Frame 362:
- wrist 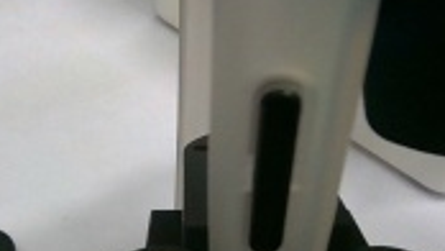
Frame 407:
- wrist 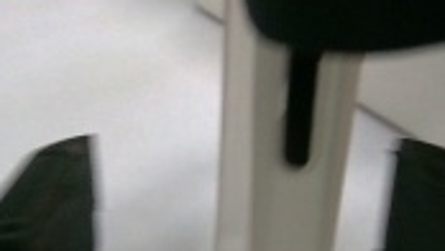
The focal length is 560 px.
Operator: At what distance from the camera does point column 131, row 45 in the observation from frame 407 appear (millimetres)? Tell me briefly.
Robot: Roughly 387 mm.
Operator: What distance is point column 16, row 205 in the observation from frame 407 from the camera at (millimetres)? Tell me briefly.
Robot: It's roughly 76 mm from the lens.
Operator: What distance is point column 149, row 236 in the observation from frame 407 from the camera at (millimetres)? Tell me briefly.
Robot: Around 257 mm.
